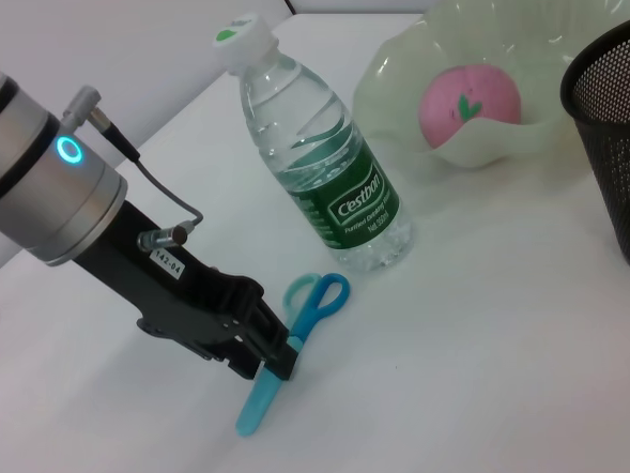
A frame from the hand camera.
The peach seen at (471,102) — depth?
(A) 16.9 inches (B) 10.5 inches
(A) 16.9 inches
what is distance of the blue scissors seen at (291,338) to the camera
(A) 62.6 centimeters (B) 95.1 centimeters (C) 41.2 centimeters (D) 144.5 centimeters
(C) 41.2 centimeters
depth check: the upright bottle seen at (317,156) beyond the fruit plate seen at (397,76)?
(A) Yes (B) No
(B) No
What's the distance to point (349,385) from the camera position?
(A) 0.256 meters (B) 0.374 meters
(B) 0.374 meters
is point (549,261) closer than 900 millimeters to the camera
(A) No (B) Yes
(B) Yes
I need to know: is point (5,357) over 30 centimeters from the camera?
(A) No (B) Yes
(B) Yes
